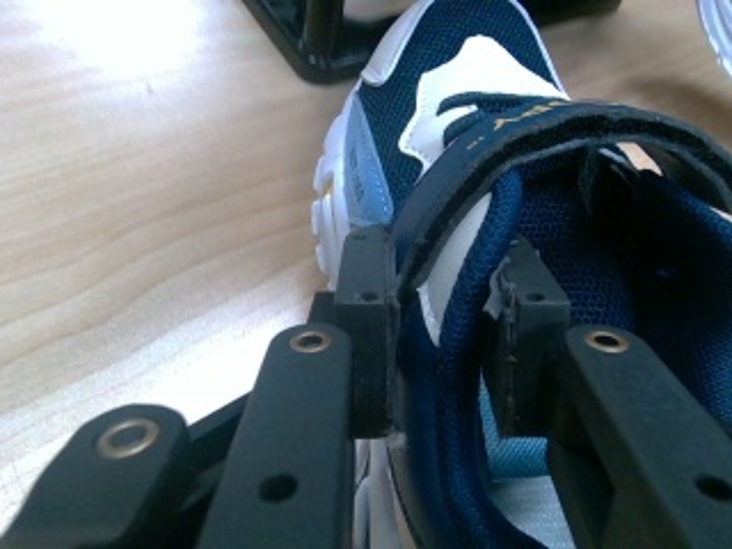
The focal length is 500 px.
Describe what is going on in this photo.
A black two-fingered gripper is closed around the side of a navy blue and white shoe, with one finger inside the shoe and one outside. The shoe has a dark strap arching over its opening. It is on a light wood-grain surface, with part of a black object visible behind it.
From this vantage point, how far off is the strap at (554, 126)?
Roughly 90 mm
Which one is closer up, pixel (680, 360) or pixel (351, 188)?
Pixel (680, 360)
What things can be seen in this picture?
A blue and white shoe, black gripper fingers, a light wooden surface, part of a black object, and a bit of something white at the top right edge.
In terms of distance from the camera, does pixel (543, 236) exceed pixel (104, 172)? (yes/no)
No
